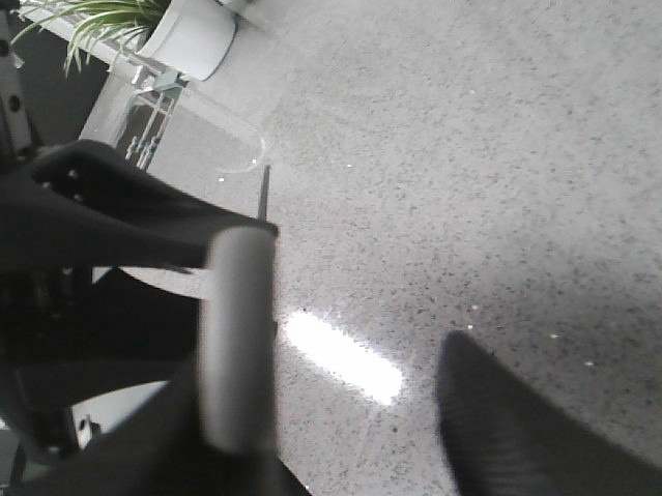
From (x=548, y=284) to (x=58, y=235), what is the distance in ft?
0.860

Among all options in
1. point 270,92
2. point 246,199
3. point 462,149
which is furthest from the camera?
point 270,92

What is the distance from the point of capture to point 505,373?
0.302 ft

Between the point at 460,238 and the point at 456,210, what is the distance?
0.025 metres

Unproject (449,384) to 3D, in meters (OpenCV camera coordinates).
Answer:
(0.025, 0.028, 0.106)

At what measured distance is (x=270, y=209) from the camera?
0.607m

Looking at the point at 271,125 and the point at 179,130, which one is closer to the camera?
the point at 271,125

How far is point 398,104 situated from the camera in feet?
1.605

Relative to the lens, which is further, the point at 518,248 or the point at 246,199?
the point at 246,199

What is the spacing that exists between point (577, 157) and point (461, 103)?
0.129 m

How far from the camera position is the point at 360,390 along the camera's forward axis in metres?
0.384

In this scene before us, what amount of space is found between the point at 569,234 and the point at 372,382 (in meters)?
0.172

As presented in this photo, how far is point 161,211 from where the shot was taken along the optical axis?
0.151 metres

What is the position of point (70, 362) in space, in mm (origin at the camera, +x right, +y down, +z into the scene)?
(-81, 36, 160)

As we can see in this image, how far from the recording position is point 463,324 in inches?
13.22

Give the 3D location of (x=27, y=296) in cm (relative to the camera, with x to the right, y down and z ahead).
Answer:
(-9.1, 1.5, 15.5)

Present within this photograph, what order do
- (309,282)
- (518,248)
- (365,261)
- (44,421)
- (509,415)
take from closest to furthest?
1. (509,415)
2. (44,421)
3. (518,248)
4. (365,261)
5. (309,282)

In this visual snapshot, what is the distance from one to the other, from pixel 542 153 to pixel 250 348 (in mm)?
313

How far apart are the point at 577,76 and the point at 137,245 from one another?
1.049 ft

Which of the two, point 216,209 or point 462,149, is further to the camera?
point 462,149

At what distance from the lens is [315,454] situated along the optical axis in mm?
396

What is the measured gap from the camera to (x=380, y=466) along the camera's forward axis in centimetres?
34.4

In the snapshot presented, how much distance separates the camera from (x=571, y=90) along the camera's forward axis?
0.342 metres
